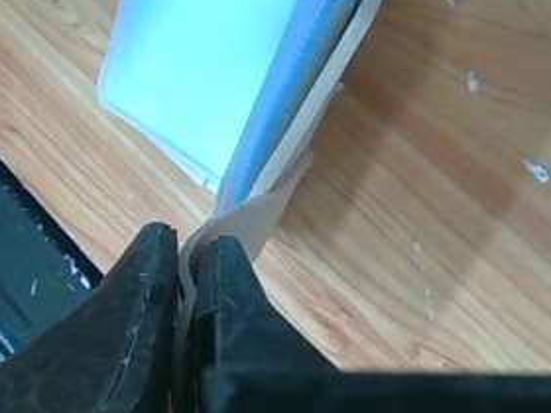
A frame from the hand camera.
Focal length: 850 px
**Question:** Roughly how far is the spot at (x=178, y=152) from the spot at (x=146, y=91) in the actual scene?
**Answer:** 2.3 cm.

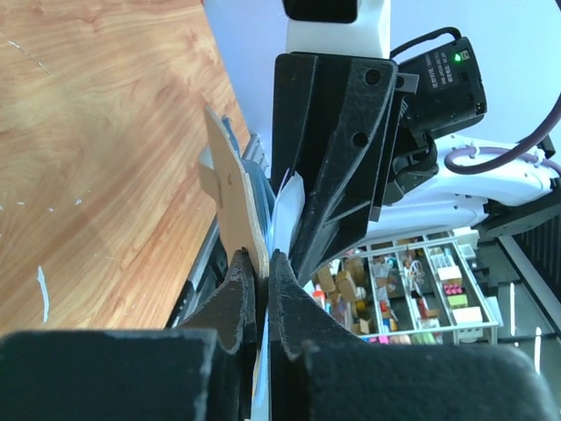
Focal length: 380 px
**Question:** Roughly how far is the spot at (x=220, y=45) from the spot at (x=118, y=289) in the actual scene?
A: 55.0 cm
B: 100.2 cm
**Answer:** A

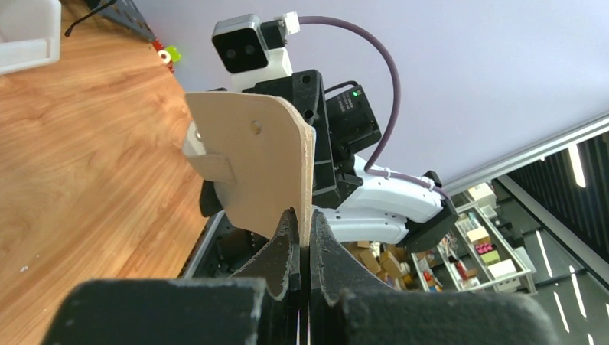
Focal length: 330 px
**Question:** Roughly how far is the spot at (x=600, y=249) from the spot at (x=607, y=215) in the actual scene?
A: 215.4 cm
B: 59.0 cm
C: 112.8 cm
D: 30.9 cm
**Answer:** B

